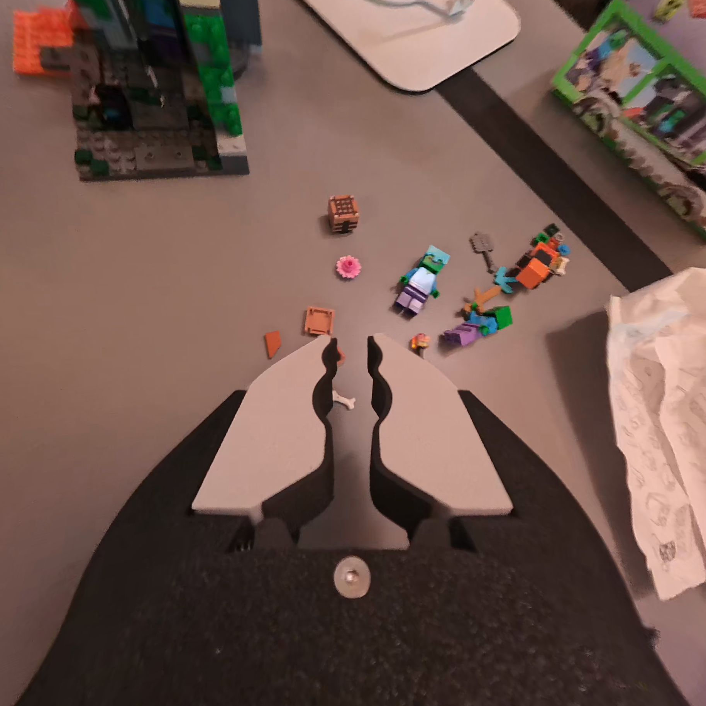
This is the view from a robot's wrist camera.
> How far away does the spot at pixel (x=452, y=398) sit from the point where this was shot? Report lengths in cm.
9.2
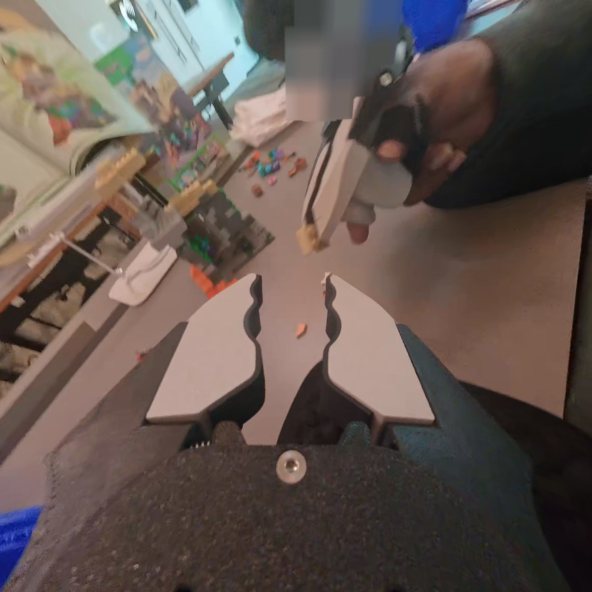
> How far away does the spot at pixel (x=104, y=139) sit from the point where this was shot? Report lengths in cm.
40.6
